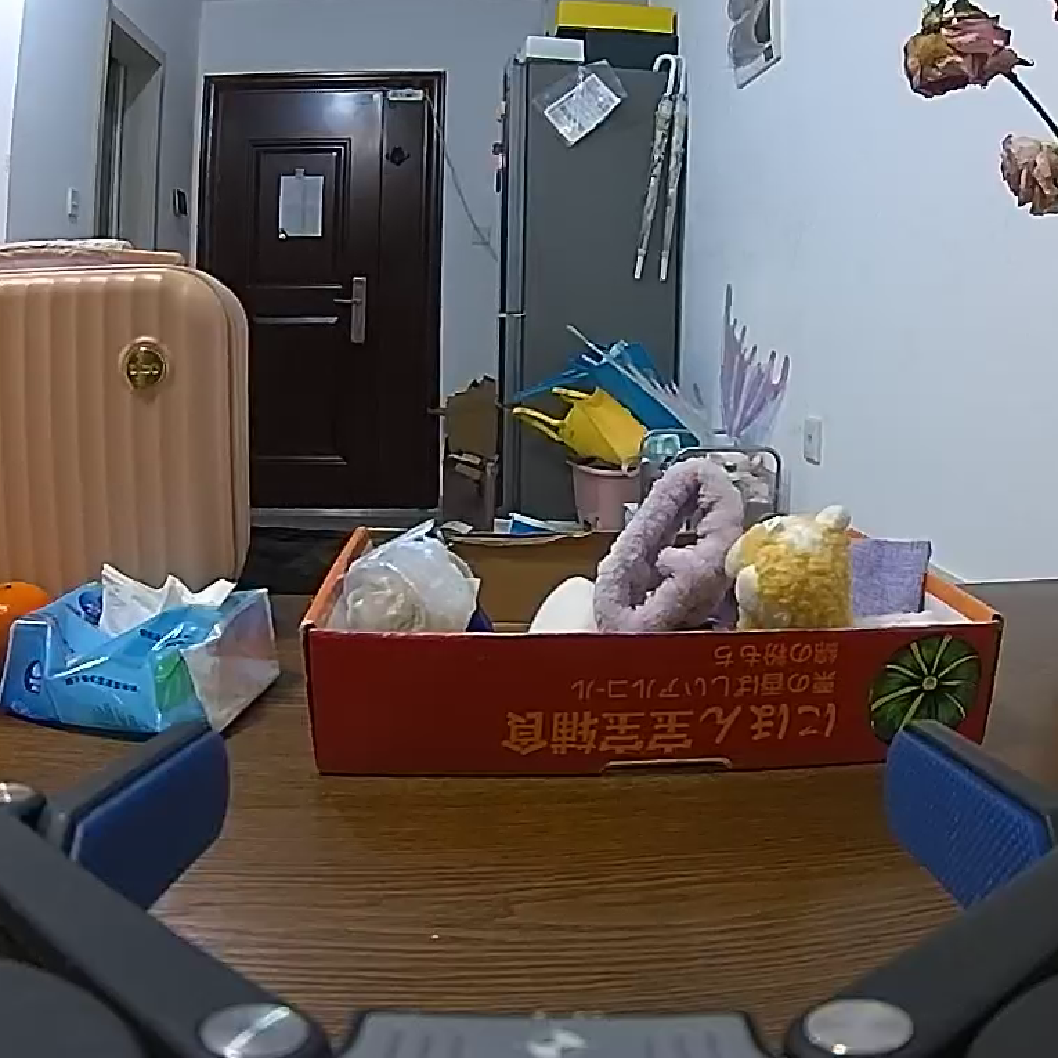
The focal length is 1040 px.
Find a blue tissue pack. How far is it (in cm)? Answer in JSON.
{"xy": [136, 660], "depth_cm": 48.1}
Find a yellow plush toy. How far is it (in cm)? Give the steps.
Position in the image: (795, 576)
Edge pixels: (729, 570), (852, 567)
Size in pixels = √((852 − 729)² + (570 − 567)²) = 123 px
Physical size ≈ 5.6 cm
Depth = focal length × physical size ÷ size in pixels = 1040 × 5.6 ÷ 123 = 47.3 cm
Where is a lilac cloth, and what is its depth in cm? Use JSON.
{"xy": [889, 576], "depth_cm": 55.4}
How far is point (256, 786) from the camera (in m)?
0.435
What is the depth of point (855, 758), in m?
0.468
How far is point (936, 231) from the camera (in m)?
1.508
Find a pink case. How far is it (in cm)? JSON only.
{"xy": [53, 440], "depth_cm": 58.3}
